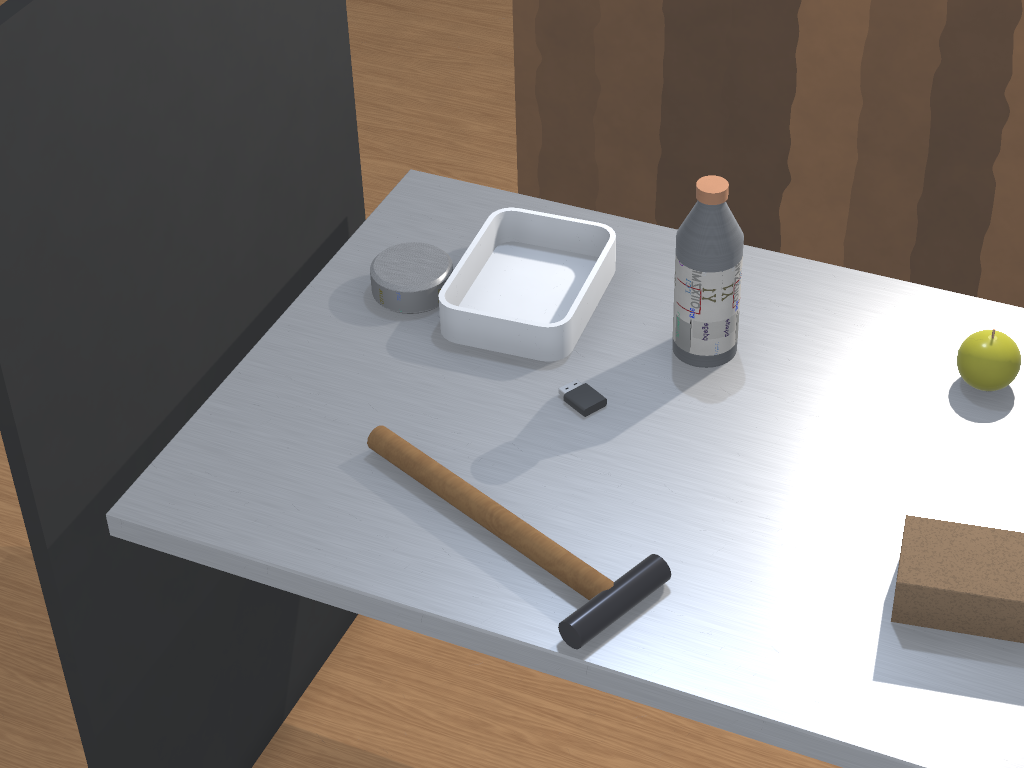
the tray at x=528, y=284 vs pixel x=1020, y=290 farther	pixel x=1020, y=290
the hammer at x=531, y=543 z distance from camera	5 feet
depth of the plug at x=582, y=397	6 feet
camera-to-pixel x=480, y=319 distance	6 feet
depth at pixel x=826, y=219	8 feet
